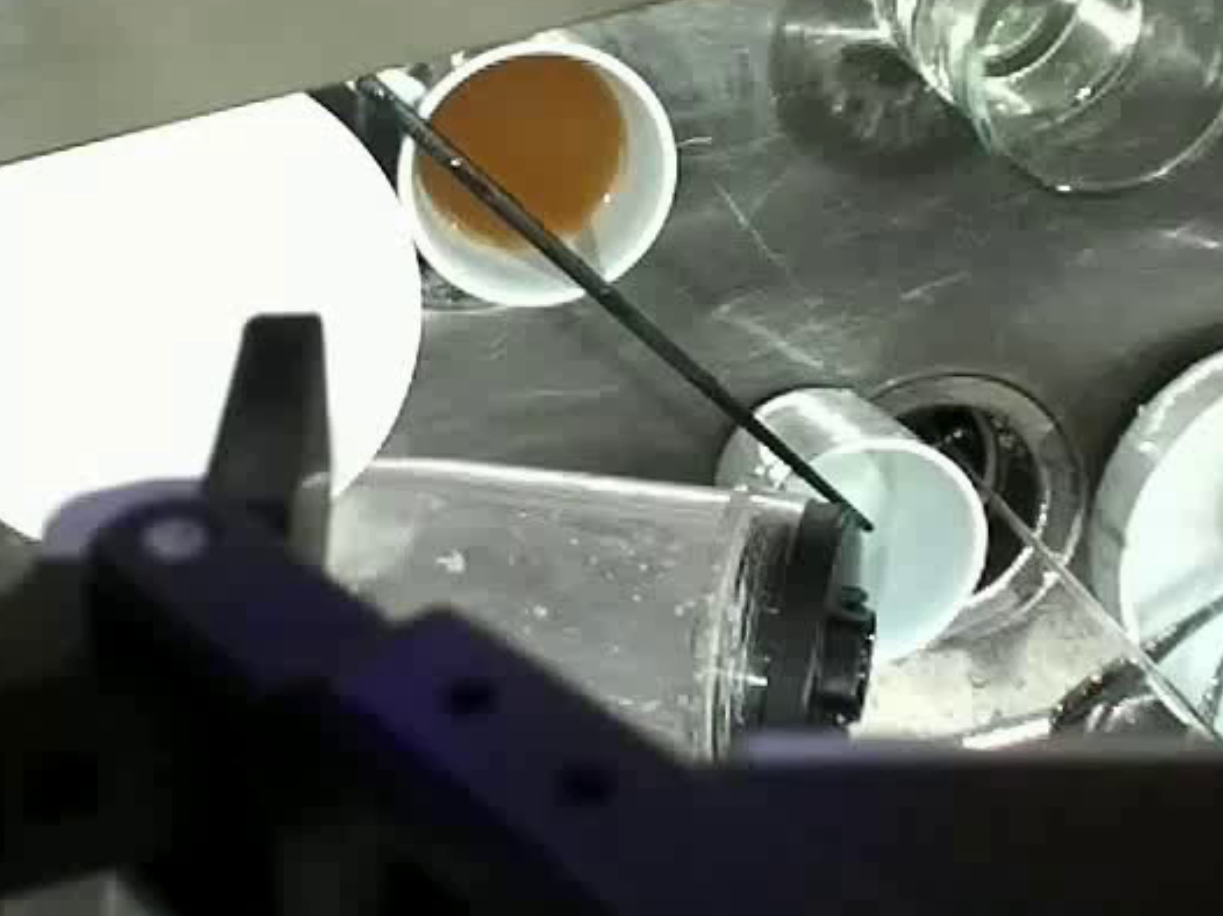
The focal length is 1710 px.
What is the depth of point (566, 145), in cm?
55.1
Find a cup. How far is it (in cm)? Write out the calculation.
Location: (484, 261)
Edges: (501, 179), (611, 56)
Span in the image = √((611 - 501)² + (179 - 56)²) = 165 px
True span ≈ 5.3 cm
Depth = focal length × true span / span in the image = 1710 × 5.3 / 165 = 54.9 cm
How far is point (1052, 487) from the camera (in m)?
0.685
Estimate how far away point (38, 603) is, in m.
0.117
